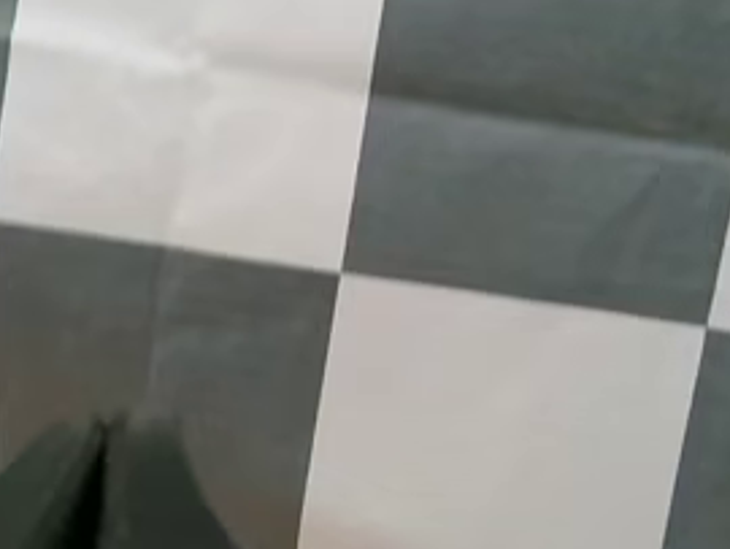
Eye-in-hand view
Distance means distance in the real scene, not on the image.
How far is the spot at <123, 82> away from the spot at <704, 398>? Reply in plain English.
~28.3 cm
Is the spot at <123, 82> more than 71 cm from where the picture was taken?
no
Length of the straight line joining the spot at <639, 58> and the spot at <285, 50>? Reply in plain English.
The distance is about 14.5 cm.
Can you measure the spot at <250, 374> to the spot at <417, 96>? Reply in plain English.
Best guess: 14.3 cm.
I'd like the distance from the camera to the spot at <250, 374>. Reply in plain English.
Its depth is about 46.9 cm.
